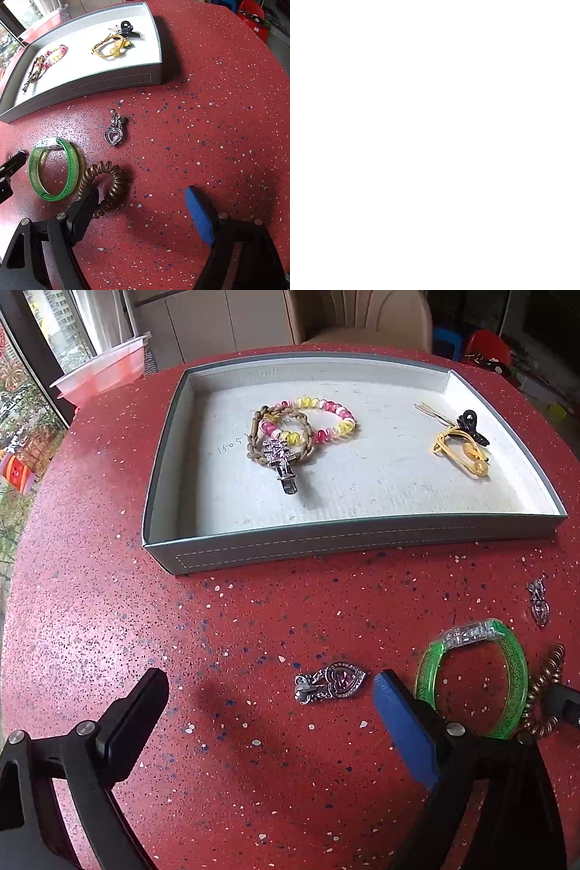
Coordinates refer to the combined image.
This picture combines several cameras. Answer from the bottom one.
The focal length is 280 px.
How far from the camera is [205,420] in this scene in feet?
0.662

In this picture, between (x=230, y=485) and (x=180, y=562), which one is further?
(x=230, y=485)

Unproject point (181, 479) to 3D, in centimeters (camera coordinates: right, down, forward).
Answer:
(-7.3, -6.9, 16.8)

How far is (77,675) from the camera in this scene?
12.3 cm

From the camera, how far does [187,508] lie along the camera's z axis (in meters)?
0.163

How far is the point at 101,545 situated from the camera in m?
0.159

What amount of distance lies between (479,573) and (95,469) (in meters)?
0.319

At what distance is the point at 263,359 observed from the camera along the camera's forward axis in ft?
0.663

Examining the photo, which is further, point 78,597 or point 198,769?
point 78,597

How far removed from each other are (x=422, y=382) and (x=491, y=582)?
23.9 cm

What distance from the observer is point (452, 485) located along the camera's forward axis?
171mm

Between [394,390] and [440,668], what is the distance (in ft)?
0.877

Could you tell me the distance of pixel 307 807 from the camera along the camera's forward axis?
0.327 ft

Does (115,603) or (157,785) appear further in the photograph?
(115,603)

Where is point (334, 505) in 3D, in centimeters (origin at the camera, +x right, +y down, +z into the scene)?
(2.7, -4.5, 16.1)

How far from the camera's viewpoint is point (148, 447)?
7.78 inches

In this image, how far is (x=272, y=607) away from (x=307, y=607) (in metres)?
0.018
